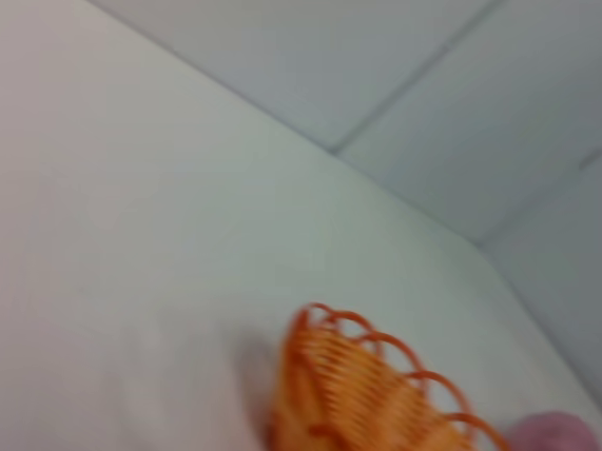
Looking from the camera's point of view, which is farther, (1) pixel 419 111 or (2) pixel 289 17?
(1) pixel 419 111

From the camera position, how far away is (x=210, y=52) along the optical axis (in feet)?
1.53

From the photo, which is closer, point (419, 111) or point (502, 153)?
point (419, 111)

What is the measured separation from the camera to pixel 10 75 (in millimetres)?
273

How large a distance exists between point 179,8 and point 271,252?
7.61 inches

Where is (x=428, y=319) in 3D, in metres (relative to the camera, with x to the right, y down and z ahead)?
(0.095, 0.071, 0.479)

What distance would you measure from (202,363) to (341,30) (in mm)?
337

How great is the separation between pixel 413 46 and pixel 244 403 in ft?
1.28

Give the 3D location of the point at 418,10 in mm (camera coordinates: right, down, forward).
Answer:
(93, -171, 517)

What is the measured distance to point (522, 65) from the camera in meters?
0.63

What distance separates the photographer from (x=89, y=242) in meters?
0.23

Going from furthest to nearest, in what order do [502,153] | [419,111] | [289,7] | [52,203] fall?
[502,153] → [419,111] → [289,7] → [52,203]

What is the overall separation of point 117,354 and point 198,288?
0.207 feet

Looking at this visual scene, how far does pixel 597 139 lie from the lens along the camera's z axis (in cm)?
80.8

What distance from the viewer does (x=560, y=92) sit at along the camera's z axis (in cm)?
69.1

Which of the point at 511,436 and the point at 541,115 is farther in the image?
the point at 541,115

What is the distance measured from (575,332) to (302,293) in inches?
23.13

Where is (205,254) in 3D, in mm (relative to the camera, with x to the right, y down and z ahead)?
(-44, 13, 291)

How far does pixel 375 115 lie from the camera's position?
595mm

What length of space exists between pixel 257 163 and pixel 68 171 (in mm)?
178

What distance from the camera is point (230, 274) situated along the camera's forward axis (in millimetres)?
296

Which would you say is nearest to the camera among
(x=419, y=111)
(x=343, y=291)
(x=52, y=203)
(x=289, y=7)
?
(x=52, y=203)

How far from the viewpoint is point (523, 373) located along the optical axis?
0.59 meters
